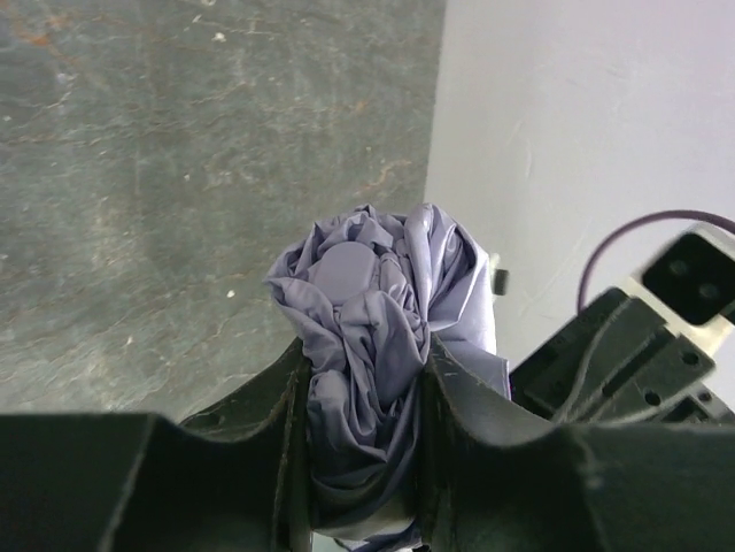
Input: Is it the case that the point at (690,273) is closer to the camera than the point at (559,67)?
Output: yes
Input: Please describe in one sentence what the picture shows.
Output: A dark gripper holds a crumpled bundle of greyish-purple fabric in front of a worn grey surface and a plain pale surface, with black and white mechanical equipment to one side.
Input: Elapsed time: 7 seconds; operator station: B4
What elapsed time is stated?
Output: 7 seconds
Input: Depth reading at the point at (574,75)? I need it in centimetres.
Output: 72.6 cm
Input: Straight-line distance, the bunched canopy near (373,288) to the point at (214,277)? I need it in centimetres.
Output: 28.4 cm
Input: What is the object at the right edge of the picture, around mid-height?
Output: A black and white mechanical device with a cable
Input: camera to the bunched canopy near (373,288) distance pls
I need it in centimetres.
Output: 11.8 cm
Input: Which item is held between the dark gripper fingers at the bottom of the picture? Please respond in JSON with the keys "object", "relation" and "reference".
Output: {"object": "bunched greyish-purple fabric", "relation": "between", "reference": "dark gripper fingers"}
